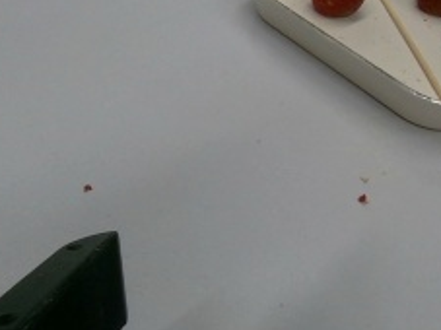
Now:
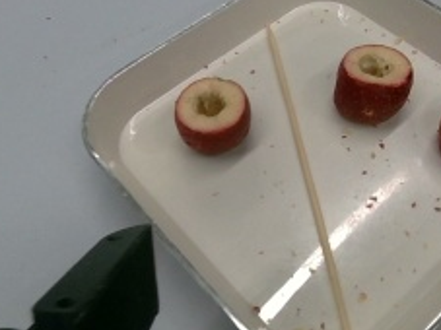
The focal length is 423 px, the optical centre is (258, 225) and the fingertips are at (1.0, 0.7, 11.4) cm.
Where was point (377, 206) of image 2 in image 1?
out of view
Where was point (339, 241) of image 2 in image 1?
[433, 64]
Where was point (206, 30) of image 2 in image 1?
out of view
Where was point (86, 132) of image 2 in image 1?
out of view
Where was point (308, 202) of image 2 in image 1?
[407, 46]
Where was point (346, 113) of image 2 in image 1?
[428, 2]
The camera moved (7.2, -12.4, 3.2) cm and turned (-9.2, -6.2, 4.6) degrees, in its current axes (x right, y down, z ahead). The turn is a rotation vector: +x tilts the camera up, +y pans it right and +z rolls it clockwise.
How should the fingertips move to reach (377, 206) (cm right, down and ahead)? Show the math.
In image 1: out of view, so can't triangulate
Estimated depth ≈ 15.6 cm
Right of the camera = (x − centre x) × depth / focal length = (377 − 258) × 15.6 / 423 = 4.4 cm
Down from the camera = (y − centre y) × depth / focal length = (206 − 225) × 15.6 / 423 = -0.7 cm
From the fingertips = (right, down, depth) − fingertips = (4.4, -0.7, 15.6) − (1.0, 0.7, 11.4) = (3.4, -1.4, 4.2) cm
Between the fingers? no
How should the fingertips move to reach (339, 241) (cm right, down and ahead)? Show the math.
In image 1: (433, 64)
Lens distortion: small
With the camera's turn undone = (433, 64) rotated by (9.2, 6.2, -4.6) degrees = (489, -49)
Parallax in y = -49 − 241 = -290 px
Pixels from centre = -49 − 225 = -274 px
Depth = (focal length × move down − pixels from centre × move ahead) / parallax = (423 × (-12.4) − (-274) × 3.2) / (-290) = (-5245.2 − (-876.8)) / (-290) = -4368.4 / (-290) = 15.1 cm
Right of the camera = (x − centre x) × depth / focal length = (339 − 258) × 15.1 / 423 = 2.9 cm
Down from the camera = (y − centre y) × depth / focal length = (241 − 225) × 15.1 / 423 = 0.6 cm
From the fingertips = (right, down, depth) − fingertips = (2.9, 0.6, 15.1) − (1.0, 0.7, 11.4) = (1.9, -0.1, 3.7) cm
Between the fingers? no
